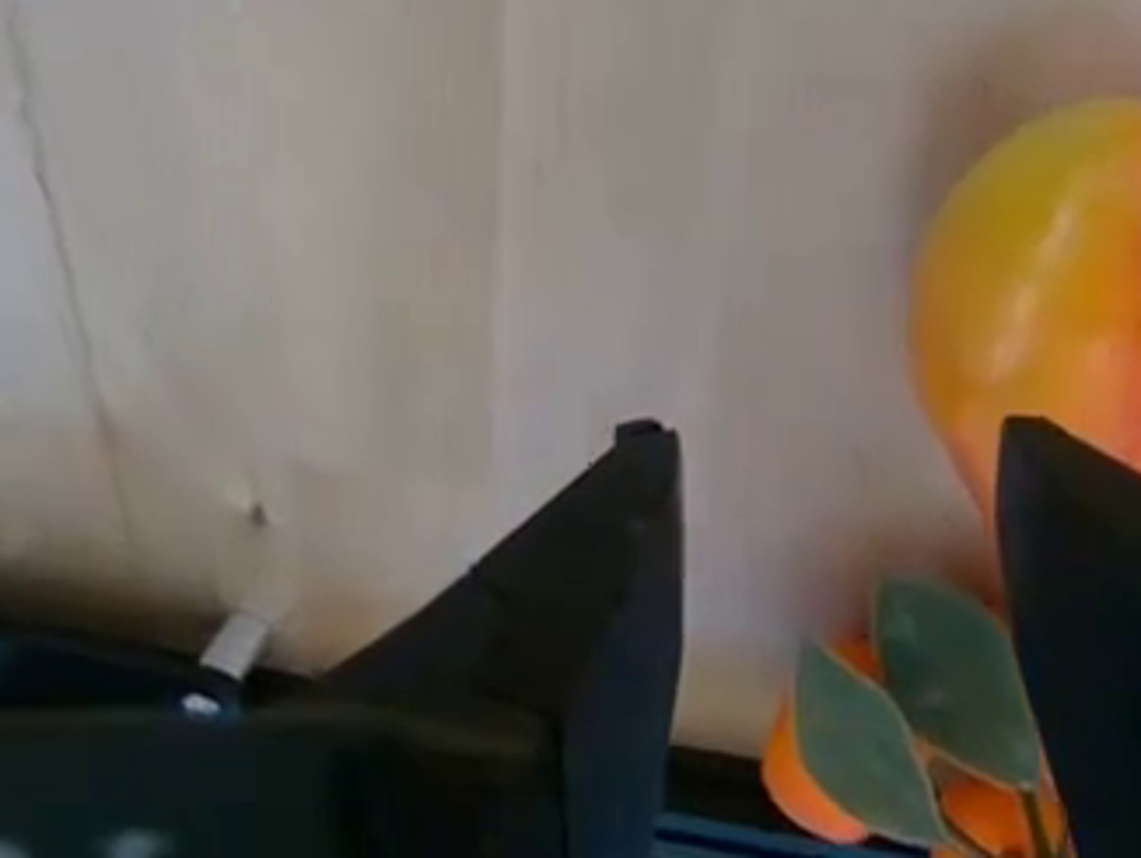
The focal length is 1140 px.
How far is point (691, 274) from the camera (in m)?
0.222
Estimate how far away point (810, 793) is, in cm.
23.8
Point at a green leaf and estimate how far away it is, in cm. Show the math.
Position in the image: (855, 737)
Edge pixels: (806, 647), (902, 838)
Apparent span = √((902 − 806)² + (838 − 647)²) = 214 px
True span ≈ 4.1 cm
Depth = focal length × true span / apparent span = 1140 × 4.1 / 214 = 21.8 cm
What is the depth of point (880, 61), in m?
0.195
